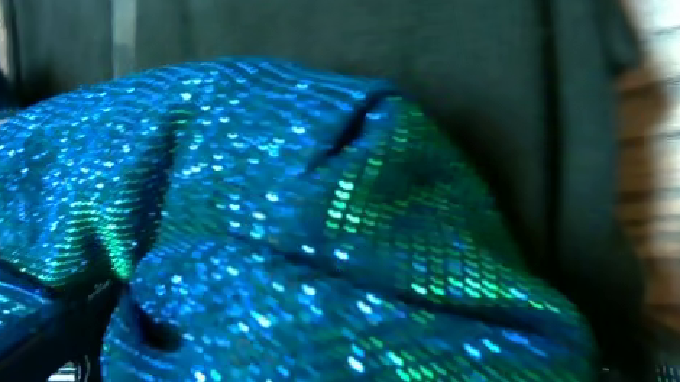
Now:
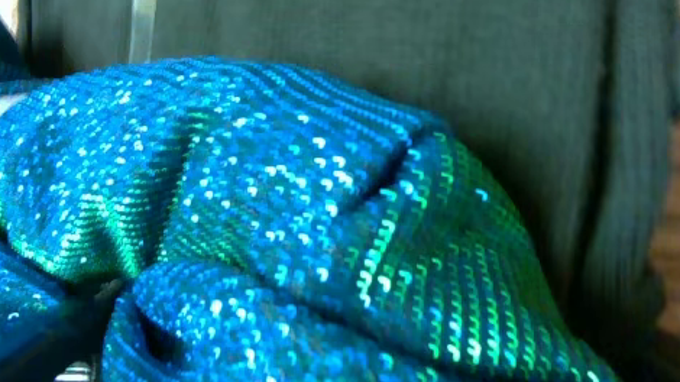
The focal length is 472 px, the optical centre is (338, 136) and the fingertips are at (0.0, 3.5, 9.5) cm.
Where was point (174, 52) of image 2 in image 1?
[154, 66]
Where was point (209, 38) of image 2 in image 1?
[187, 58]
